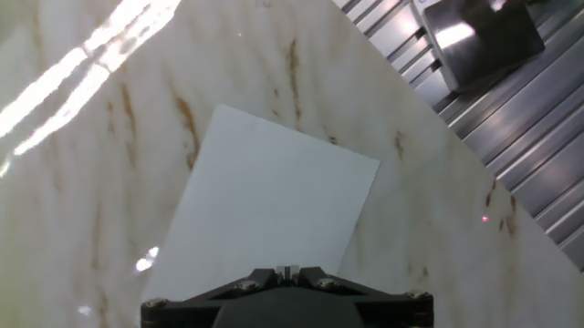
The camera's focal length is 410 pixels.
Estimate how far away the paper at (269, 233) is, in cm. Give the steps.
Real size ≈ 20.4 cm
Endpoints: (182, 199), (340, 261)
Size in pixels = √((340 − 182)² + (261 − 199)²) = 170 px
Depth = focal length × real size / size in pixels = 410 × 20.4 / 170 = 49.2 cm
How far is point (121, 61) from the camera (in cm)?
51.5
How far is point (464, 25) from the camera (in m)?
0.455
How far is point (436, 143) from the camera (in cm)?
47.0
